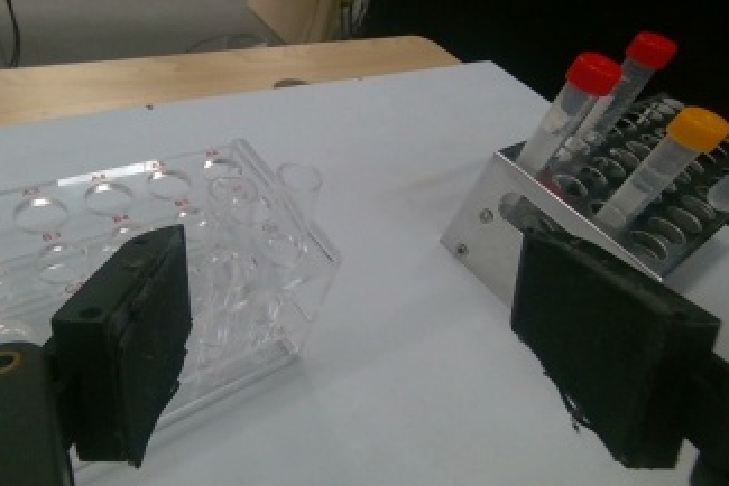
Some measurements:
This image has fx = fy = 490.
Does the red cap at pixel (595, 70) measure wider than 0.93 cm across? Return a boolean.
True

